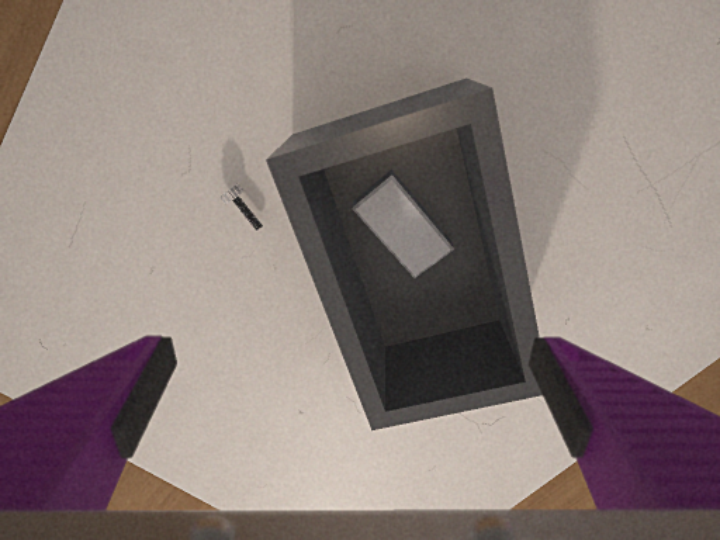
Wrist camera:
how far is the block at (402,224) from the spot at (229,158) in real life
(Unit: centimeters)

7.7 cm.

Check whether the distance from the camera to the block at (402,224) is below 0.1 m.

No.

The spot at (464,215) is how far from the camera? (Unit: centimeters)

20.2 cm.

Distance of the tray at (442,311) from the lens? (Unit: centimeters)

22.1 cm.

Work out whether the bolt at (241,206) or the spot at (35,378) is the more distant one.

The spot at (35,378).

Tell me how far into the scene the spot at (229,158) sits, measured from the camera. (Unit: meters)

0.199 m.

